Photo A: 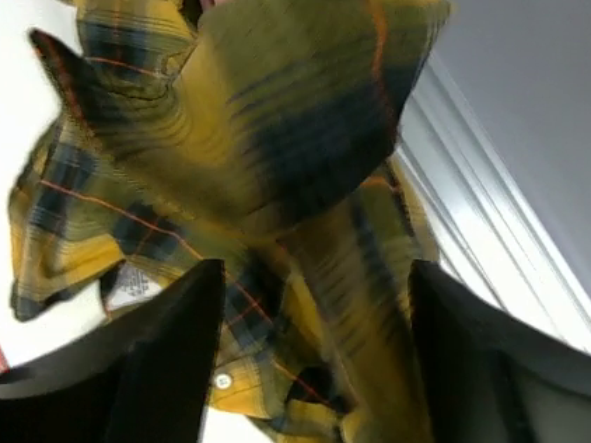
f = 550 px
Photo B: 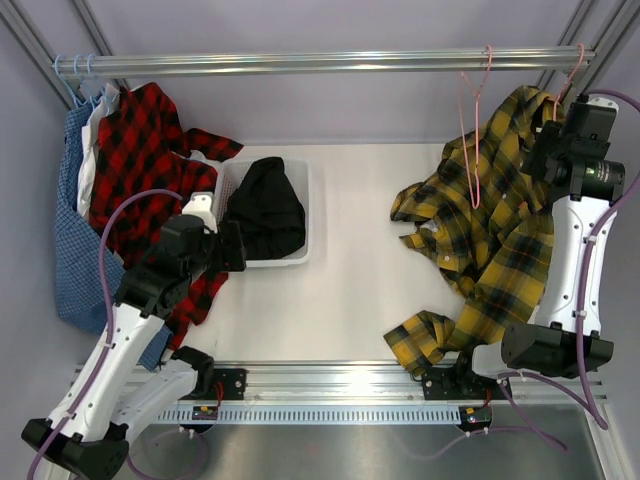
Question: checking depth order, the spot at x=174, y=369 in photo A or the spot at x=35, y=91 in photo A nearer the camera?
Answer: spot at x=174, y=369 in photo A

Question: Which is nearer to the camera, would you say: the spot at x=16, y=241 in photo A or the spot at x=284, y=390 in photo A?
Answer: spot at x=284, y=390 in photo A

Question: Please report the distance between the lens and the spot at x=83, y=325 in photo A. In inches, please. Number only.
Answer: 19.8

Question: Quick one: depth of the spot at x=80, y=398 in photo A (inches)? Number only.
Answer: 2.7

